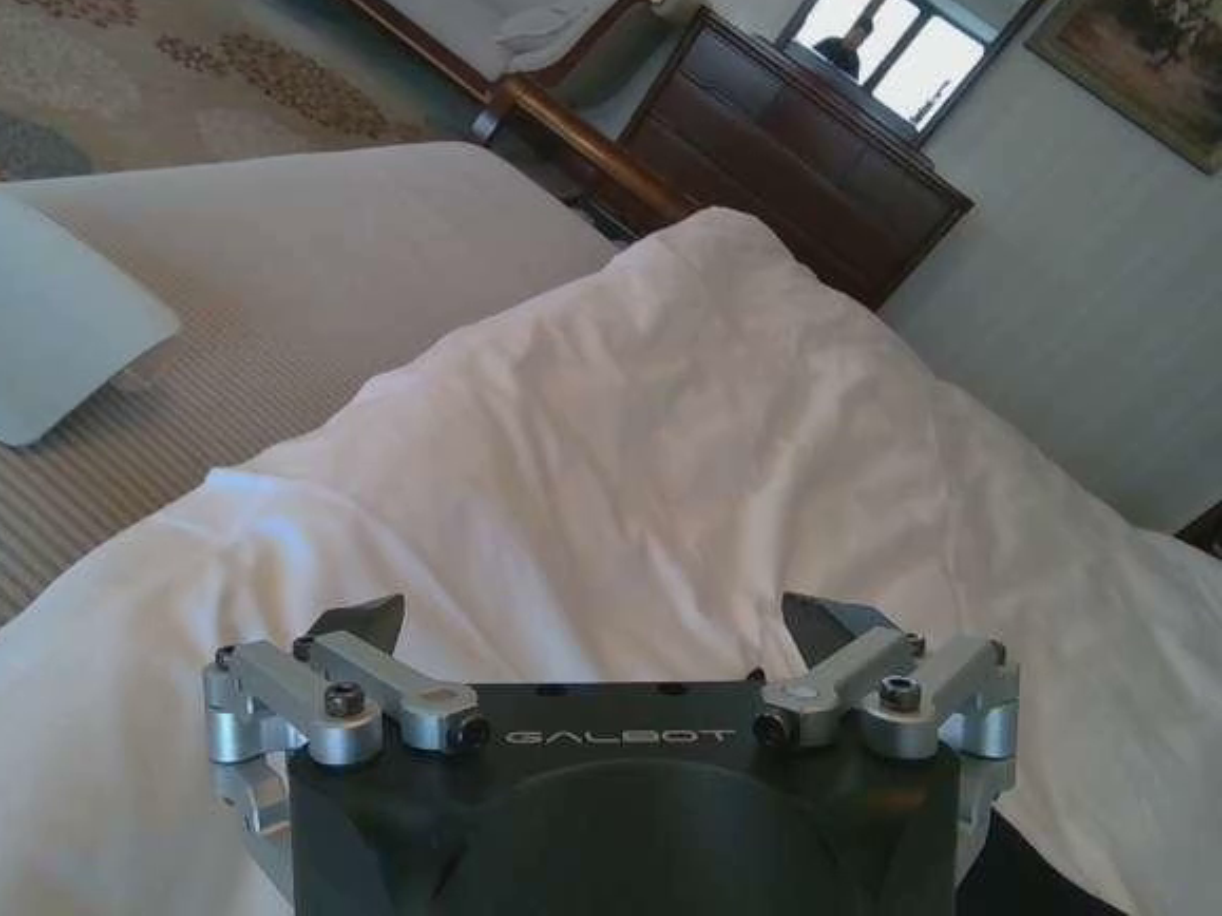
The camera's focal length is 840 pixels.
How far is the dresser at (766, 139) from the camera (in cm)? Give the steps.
Physical size ≈ 109.0 cm
Edge pixels: (662, 74), (934, 244)
Apparent size = √((934 − 662)² + (244 − 74)²) = 321 px
Distance from the camera = focal length × physical size ÷ apparent size = 840 × 109.0 ÷ 321 = 285.2 cm
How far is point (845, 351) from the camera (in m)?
1.209
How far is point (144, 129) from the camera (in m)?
1.862
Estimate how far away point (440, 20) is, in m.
2.837
